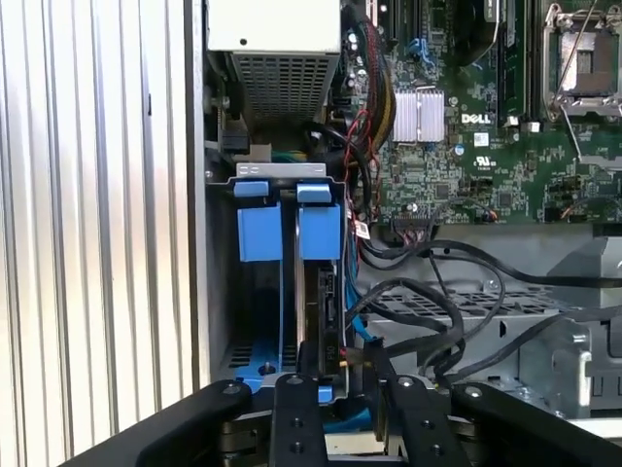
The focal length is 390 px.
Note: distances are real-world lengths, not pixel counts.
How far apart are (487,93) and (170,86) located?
27.7cm

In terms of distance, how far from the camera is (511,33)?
1.050 feet

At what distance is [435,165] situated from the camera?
337 millimetres

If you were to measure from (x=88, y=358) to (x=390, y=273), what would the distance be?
0.271 metres

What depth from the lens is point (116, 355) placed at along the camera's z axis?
32.6cm

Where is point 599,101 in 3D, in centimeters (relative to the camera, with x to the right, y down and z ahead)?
(25.9, -12.3, 34.2)

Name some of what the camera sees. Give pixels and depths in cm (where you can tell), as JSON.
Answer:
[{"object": "disk", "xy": [328, 302], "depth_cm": 19.8}, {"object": "drive cage", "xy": [281, 171], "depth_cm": 19.0}, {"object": "green motherboard", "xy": [466, 145], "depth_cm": 33.9}, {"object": "black wire", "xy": [362, 363]}]

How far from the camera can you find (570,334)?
212 millimetres

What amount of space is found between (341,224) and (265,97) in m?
0.105

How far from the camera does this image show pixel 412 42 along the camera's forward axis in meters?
0.319

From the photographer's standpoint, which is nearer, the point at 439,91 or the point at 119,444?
the point at 119,444

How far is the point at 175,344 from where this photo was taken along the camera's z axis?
0.331 metres

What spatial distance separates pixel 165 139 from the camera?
12.95 inches

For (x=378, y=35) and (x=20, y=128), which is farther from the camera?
(x=20, y=128)

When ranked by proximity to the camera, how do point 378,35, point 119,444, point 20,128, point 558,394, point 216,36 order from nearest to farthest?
1. point 119,444
2. point 216,36
3. point 558,394
4. point 378,35
5. point 20,128

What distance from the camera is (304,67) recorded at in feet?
0.643

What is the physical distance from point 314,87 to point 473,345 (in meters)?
0.200

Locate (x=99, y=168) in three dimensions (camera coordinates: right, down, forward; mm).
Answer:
(-178, -59, 322)
